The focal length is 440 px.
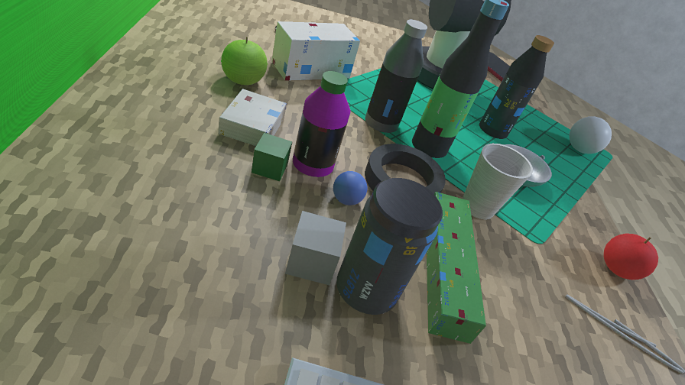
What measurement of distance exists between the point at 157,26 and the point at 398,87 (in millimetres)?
447

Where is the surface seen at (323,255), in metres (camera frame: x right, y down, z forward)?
(-0.019, 0.062, 0.436)

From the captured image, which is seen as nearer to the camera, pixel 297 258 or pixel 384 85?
pixel 297 258

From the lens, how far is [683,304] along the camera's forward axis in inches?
70.59

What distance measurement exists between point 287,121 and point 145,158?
8.26 inches

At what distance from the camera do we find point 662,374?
0.487 meters

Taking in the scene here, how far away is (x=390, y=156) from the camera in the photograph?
0.636 m

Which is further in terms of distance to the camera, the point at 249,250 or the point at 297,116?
the point at 297,116

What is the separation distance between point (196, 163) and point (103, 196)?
112mm

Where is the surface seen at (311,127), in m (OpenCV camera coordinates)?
(-0.038, -0.079, 0.538)

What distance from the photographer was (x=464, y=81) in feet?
1.957

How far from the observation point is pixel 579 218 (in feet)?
2.178

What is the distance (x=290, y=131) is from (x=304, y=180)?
4.19 inches

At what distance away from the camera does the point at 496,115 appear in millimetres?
753

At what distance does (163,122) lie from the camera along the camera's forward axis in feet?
1.942

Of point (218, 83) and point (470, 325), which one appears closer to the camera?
point (470, 325)

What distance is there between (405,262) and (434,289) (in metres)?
0.098

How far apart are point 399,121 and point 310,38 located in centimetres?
19.6

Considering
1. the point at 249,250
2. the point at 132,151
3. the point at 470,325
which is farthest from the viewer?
the point at 132,151

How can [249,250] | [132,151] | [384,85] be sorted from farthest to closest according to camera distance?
[384,85]
[132,151]
[249,250]

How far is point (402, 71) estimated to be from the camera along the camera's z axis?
2.071 ft

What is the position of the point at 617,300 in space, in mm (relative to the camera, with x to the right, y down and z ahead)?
(344, 135, 555)

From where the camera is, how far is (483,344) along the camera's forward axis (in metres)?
0.459
